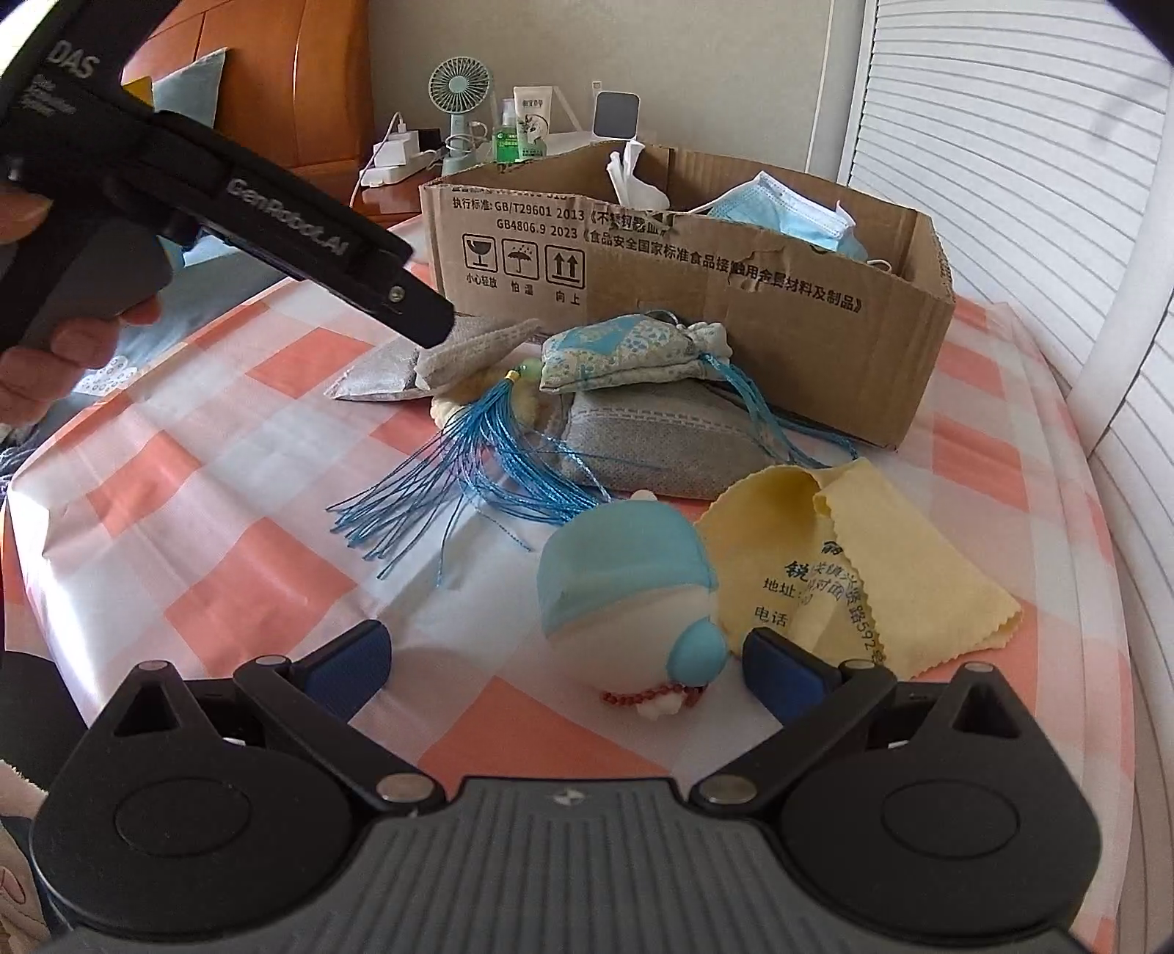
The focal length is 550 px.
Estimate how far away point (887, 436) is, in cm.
20.4
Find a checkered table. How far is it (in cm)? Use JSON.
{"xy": [242, 514], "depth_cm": 18.8}
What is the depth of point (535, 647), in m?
0.154
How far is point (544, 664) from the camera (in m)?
0.150
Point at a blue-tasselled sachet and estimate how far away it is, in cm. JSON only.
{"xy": [631, 352], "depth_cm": 19.6}
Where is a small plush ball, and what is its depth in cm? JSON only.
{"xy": [627, 587], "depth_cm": 11.4}
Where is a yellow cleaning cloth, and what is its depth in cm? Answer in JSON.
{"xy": [866, 558], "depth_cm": 14.4}
